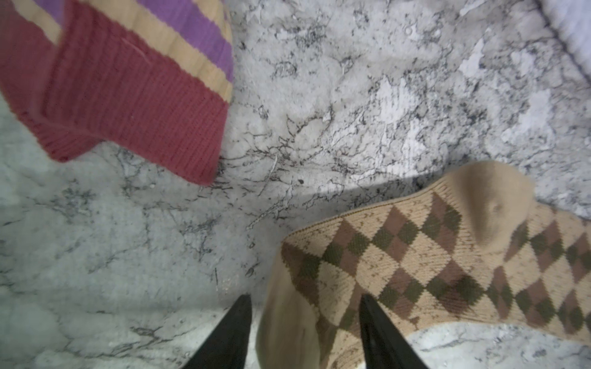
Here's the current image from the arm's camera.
jaw alignment to the tan-brown argyle sock: right by 9.7 cm, up by 0.0 cm
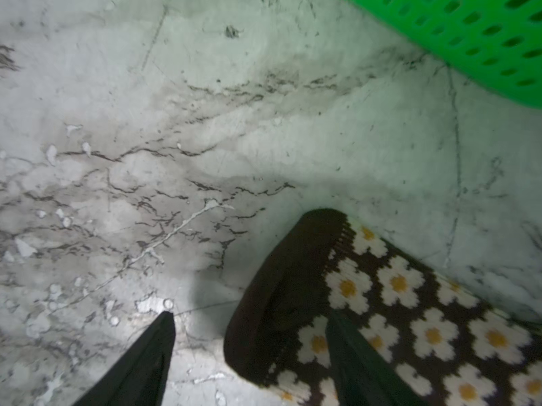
jaw alignment to the green basket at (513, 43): right by 9.0 cm, up by 9.7 cm
